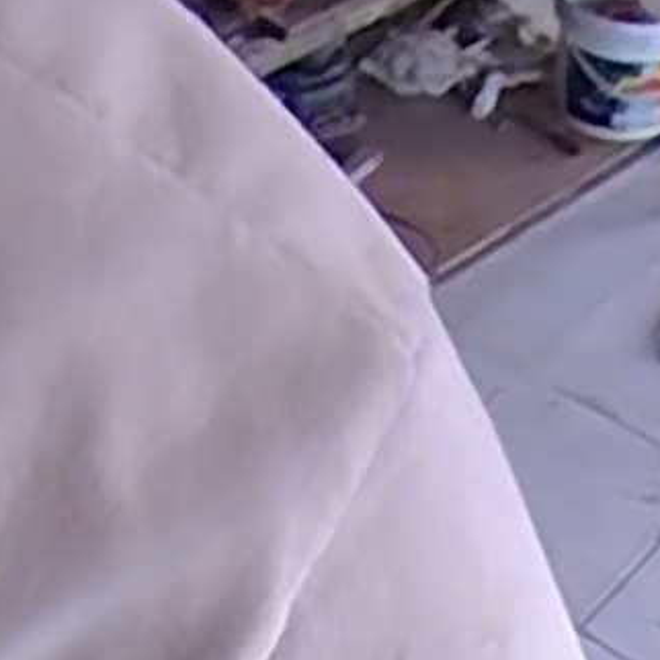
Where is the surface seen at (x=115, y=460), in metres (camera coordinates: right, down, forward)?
(-0.024, 0.015, 0.181)

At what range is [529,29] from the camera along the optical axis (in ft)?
7.619

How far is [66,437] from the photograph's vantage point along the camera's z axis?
17.9 cm

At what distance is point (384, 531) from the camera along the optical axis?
7.87 inches

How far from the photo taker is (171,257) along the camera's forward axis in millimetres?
189

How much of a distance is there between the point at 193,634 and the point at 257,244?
47 millimetres

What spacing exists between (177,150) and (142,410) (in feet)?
0.110

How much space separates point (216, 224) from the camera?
193 millimetres

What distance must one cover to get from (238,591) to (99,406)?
2.6cm

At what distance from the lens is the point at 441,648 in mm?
205

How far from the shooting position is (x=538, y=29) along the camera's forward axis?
2.318 m

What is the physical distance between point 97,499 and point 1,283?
1.02 inches

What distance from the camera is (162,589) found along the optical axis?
0.593 feet

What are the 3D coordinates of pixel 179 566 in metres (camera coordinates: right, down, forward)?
(-0.017, 0.027, 0.181)

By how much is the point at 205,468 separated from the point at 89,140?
0.040 metres

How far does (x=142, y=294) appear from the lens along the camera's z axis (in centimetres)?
18.6

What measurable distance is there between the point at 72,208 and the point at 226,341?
2.4 cm

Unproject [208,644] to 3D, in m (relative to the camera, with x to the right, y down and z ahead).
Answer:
(-0.014, 0.036, 0.184)
